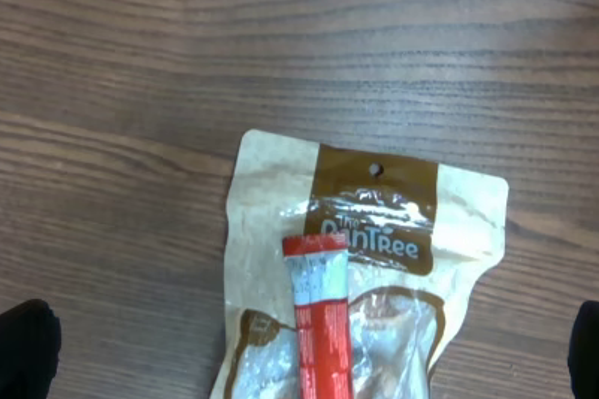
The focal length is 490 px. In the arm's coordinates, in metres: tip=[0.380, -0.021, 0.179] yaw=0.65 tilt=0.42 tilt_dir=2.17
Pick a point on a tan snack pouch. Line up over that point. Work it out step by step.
Tan snack pouch: at (417, 209)
Going straight down, the gripper lands at: (298, 209)
Gap right in the picture ≈ 0.065 m
Gap up in the picture ≈ 0.000 m
Picture right, in the arm's axes = (cos(yaw), sin(yaw)) = (cos(0.65), sin(0.65)) = (0.796, 0.605)
Picture up, in the arm's axes = (-sin(yaw), cos(yaw)) = (-0.605, 0.796)
Move = gap right * picture right + gap up * picture up = 0.065 * (0.796, 0.605) + 0.000 * (-0.605, 0.796) = (0.052, 0.039) m
Target = tip + move = (0.380, -0.021) + (0.052, 0.039) = (0.432, 0.018) m
Distance to move = sqrt(0.052^2 + 0.039^2) = 0.065 m
Lined up already (within 0.02 m)? 0.065 >= 0.02, so no
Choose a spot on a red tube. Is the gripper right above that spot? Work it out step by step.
Red tube: at (317, 254)
Going straight down, the gripper lands at: (298, 209)
Gap right in the picture ≈ 0.010 m
Gap up in the picture ≈ -0.021 m
Picture right, in the arm's axes = (cos(yaw), sin(yaw)) = (cos(0.65), sin(0.65)) = (0.796, 0.605)
Picture up, in the arm's axes = (-sin(yaw), cos(yaw)) = (-0.605, 0.796)
Move = gap right * picture right + gap up * picture up = 0.010 * (0.796, 0.605) + (-0.021) * (-0.605, 0.796) = (0.021, -0.011) m
Target = tip + move = (0.380, -0.021) + (0.021, -0.011) = (0.401, -0.032) m
Distance to move = sqrt(0.021^2 + (-0.011)^2) = 0.024 m
Lined up (within 0.02 m)? 0.024 >= 0.02, so no
